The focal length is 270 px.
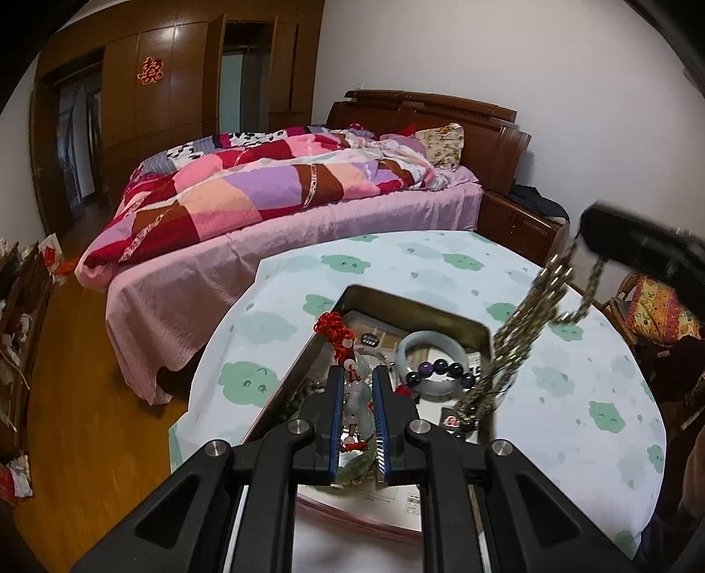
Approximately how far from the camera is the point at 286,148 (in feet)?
3.399

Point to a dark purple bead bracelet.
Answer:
[441, 368]

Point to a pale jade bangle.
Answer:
[430, 348]

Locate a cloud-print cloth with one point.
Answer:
(573, 397)

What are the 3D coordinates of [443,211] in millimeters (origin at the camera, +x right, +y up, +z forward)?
(448, 467, 1272)

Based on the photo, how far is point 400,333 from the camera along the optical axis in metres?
0.277

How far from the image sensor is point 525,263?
0.432 meters

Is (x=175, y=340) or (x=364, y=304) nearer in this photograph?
(x=364, y=304)

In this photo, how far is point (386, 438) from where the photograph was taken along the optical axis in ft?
0.246

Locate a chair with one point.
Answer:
(657, 309)

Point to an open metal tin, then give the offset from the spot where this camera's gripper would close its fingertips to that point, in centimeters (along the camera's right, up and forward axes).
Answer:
[411, 314], offset (5.6, 2.4, 13.4)

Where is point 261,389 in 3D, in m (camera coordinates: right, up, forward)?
(-0.076, -0.070, 0.205)

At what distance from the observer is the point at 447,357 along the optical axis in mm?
260

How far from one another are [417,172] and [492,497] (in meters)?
1.403

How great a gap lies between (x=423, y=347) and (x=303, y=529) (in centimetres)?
20.1

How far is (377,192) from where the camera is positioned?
1.073m

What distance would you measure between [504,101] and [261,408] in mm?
2194

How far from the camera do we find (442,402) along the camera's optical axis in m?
0.217

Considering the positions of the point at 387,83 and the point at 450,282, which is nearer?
the point at 450,282

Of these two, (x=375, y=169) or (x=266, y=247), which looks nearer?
(x=266, y=247)

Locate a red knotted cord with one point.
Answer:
[336, 329]

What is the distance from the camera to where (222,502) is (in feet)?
0.163

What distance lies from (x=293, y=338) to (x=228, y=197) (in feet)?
2.147
